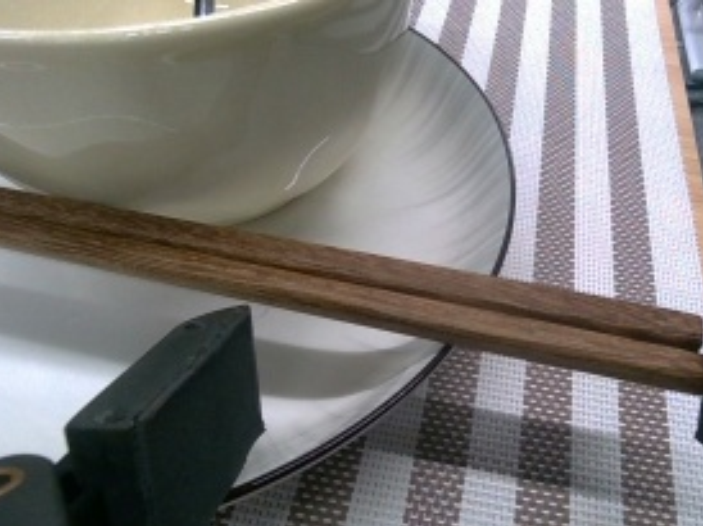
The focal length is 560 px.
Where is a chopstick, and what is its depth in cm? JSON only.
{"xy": [550, 327], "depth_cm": 8.8}
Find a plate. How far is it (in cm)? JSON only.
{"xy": [21, 327], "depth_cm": 12.7}
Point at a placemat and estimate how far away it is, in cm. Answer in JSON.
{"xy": [532, 496], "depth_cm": 11.8}
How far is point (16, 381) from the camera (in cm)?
11.9
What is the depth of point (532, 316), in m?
0.089
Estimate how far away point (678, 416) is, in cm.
13.1
